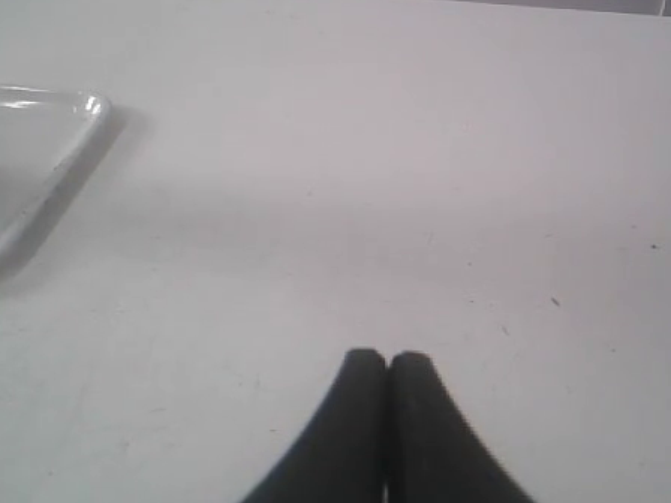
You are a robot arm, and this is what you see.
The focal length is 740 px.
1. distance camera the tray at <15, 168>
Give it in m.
Approx. 0.449 m.
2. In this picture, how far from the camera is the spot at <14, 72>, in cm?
Approx. 55.2 cm.
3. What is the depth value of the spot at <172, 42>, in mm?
Approx. 598 mm.
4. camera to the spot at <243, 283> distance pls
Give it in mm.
Approx. 374 mm.
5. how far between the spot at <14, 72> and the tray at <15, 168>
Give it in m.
Approx. 0.139 m.
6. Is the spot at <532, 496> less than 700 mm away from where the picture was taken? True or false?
True.
